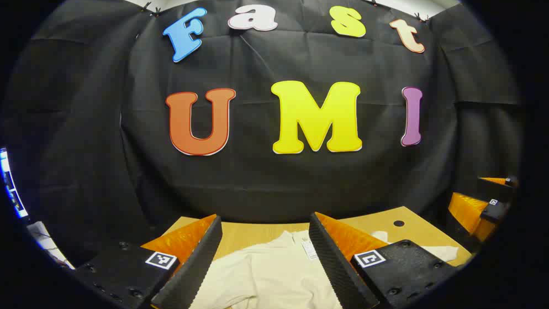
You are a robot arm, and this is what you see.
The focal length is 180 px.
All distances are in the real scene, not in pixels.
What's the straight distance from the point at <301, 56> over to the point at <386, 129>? It's about 487 mm.
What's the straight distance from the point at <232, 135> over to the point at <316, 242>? It's about 564 mm.
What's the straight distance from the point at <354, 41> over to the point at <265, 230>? It's about 1003 mm.
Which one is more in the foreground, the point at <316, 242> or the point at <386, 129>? It's the point at <316, 242>.
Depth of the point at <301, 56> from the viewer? Roughly 586 mm.
